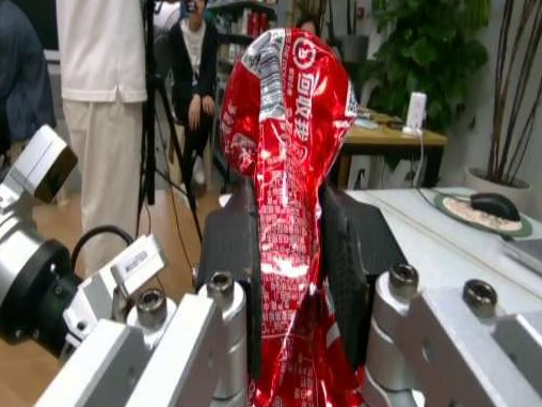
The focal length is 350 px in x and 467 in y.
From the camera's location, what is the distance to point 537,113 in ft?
8.05

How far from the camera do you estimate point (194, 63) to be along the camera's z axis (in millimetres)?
2700

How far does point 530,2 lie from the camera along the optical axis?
2237 millimetres

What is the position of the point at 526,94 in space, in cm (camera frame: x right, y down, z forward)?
(173.8, -55.7, 244.0)

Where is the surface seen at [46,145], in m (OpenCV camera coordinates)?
(-0.194, -0.037, 0.284)

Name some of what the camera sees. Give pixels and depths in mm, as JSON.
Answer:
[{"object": "red packet", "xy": [285, 220], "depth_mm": 108}]

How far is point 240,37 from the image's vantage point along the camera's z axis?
10.560ft

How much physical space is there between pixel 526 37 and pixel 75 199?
3.28m

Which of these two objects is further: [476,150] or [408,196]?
[476,150]

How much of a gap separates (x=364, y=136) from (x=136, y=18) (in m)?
1.06

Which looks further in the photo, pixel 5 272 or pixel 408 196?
pixel 408 196

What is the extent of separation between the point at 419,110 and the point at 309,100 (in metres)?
1.85

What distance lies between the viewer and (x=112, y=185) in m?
1.23

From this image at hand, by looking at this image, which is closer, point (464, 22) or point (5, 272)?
point (5, 272)

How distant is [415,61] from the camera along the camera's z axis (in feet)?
8.29

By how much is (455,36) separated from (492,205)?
193.2cm

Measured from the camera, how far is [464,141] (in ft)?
9.63

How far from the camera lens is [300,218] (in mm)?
109
